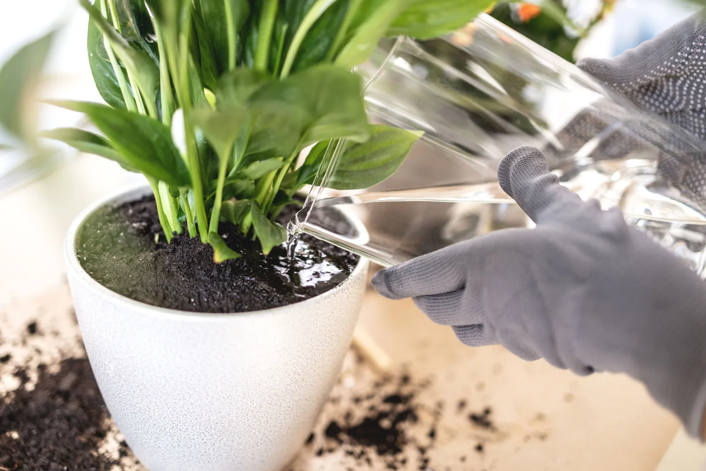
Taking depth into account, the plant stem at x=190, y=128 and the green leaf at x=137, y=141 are three centimetres apart.
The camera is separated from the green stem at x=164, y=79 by thirty-seven centimetres.
